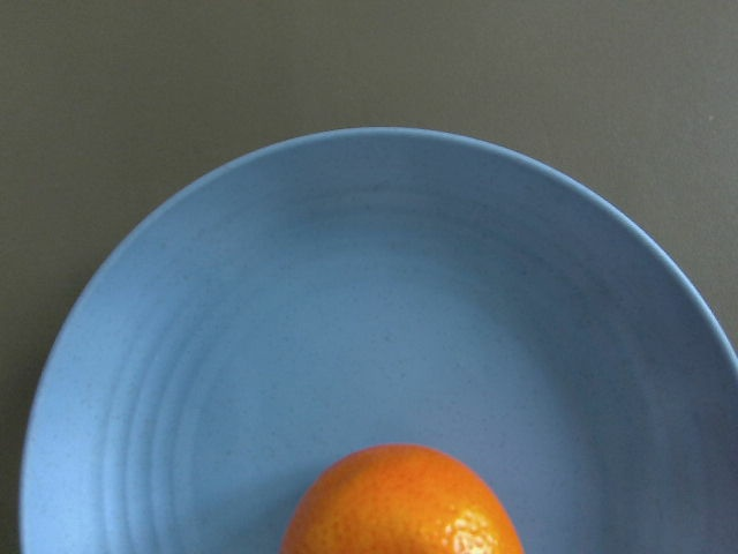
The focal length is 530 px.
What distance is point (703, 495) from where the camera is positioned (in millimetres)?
152

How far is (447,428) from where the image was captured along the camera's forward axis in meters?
0.178

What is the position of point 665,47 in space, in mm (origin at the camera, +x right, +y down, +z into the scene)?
(104, -80, 187)

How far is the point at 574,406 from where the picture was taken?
0.567 feet

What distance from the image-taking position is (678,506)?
15.6 centimetres

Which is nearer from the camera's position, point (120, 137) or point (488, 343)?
point (488, 343)

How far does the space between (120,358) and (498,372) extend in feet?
0.419

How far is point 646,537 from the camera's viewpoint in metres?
0.161

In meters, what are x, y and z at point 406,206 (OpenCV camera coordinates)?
(0.012, -0.023, 0.178)

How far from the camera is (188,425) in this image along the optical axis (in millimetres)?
189

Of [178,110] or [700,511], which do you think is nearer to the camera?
[700,511]

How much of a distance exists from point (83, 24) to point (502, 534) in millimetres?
246

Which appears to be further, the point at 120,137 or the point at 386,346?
the point at 120,137

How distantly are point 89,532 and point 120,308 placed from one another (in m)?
0.074

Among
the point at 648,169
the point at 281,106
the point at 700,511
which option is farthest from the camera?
the point at 281,106

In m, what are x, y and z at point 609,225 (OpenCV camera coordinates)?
(0.071, -0.015, 0.158)

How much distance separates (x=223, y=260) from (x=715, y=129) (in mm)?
174

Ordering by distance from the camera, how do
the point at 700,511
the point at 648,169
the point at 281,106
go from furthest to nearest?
the point at 281,106 > the point at 648,169 > the point at 700,511

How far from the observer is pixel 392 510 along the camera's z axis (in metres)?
0.136

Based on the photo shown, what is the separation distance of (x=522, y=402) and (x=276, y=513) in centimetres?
9.2

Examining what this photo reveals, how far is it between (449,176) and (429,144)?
0.012 meters

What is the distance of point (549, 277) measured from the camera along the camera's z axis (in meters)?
0.173

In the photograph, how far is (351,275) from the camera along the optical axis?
18.6 cm
